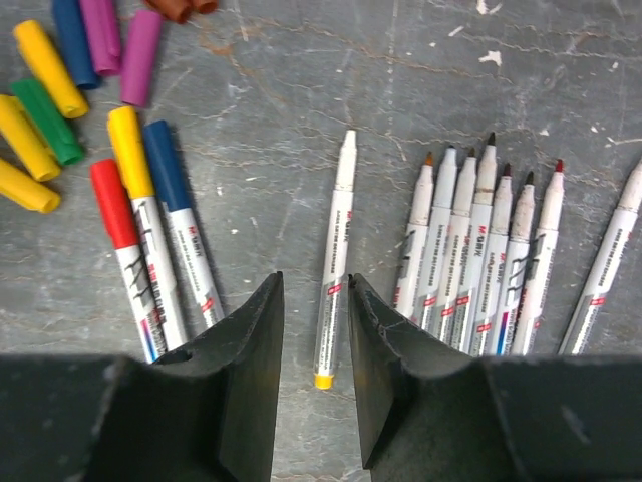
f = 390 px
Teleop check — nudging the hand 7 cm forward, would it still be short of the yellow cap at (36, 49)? Yes
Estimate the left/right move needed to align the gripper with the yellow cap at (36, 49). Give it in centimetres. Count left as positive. 12.4
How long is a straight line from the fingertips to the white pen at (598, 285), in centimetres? 15.2
